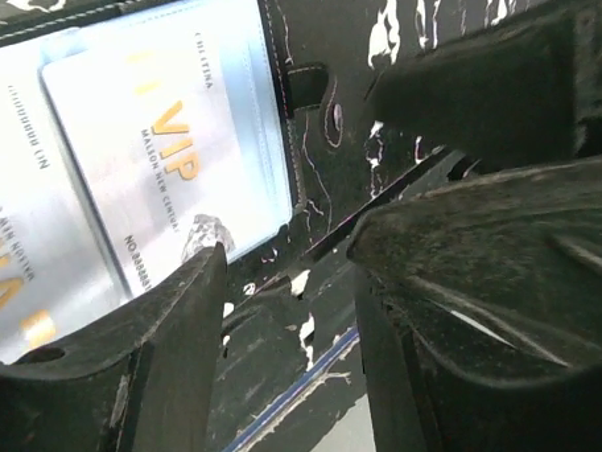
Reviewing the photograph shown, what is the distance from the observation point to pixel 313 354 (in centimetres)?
28.5

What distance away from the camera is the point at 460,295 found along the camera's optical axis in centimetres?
10.5

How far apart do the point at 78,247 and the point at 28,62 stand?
5.6 centimetres

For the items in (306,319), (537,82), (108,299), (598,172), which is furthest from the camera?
(306,319)

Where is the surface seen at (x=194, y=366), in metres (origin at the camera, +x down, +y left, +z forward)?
(0.029, 0.022, 0.108)

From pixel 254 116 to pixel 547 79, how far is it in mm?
97

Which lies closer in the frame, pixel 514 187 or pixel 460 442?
pixel 460 442

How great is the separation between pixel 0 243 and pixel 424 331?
0.389ft

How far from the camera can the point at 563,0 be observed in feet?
0.423

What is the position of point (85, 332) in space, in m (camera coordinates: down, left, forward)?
(0.018, 0.036, 0.086)

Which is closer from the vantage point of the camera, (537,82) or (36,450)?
(36,450)

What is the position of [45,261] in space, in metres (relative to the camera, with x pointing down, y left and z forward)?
(0.010, 0.076, 0.153)

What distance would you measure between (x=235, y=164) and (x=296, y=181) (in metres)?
0.043

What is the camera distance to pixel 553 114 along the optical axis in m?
0.140

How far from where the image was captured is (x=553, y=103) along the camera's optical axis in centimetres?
13.8

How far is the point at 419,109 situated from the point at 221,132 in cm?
7.0

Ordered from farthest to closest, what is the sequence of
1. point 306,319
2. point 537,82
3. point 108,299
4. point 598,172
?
point 306,319 > point 108,299 > point 537,82 > point 598,172

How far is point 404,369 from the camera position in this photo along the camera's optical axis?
3.25 inches

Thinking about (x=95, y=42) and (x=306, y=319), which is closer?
(x=95, y=42)

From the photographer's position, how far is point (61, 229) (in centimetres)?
15.3

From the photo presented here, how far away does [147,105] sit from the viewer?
0.156m

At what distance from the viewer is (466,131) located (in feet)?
0.480

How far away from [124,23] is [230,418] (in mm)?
188
